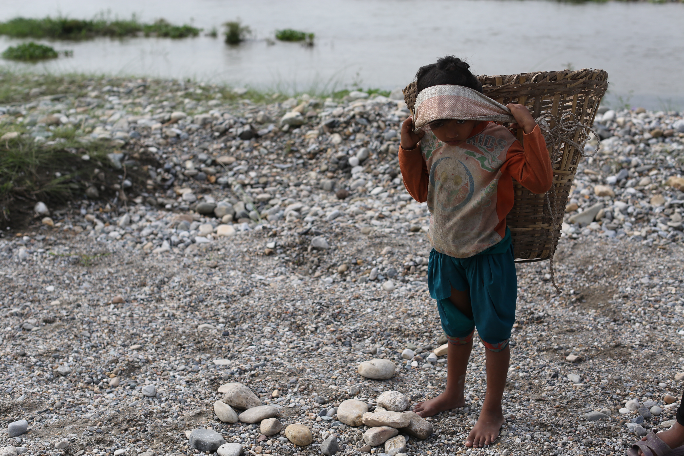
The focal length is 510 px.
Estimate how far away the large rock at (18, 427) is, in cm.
206.2
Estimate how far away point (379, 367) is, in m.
2.42
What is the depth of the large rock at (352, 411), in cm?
215.0
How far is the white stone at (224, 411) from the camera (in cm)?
215.0
